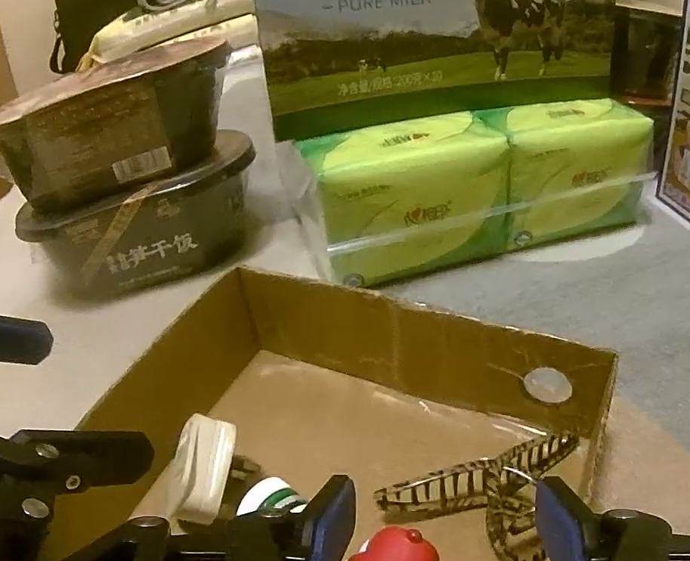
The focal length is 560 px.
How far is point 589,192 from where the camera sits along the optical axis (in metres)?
0.392

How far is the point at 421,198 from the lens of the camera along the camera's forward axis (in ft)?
1.183

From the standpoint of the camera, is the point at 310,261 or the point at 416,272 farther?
the point at 310,261

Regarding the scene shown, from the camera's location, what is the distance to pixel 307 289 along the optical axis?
0.985ft

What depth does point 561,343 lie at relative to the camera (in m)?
0.241

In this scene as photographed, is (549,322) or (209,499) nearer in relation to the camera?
(209,499)

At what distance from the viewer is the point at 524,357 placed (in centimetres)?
25.6

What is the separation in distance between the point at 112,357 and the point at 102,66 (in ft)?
0.775

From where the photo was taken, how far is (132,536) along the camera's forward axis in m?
0.082

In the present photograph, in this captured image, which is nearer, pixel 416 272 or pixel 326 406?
pixel 326 406

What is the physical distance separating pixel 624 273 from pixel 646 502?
19.5cm

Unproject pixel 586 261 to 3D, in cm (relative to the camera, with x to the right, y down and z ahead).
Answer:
(17.8, -1.7, 39.2)

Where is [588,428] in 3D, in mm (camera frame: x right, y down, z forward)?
(120, 73, 255)

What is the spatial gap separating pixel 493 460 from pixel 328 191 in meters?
0.185

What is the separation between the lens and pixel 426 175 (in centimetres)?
35.4

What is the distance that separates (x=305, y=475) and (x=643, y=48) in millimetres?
440

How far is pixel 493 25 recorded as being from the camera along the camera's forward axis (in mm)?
368
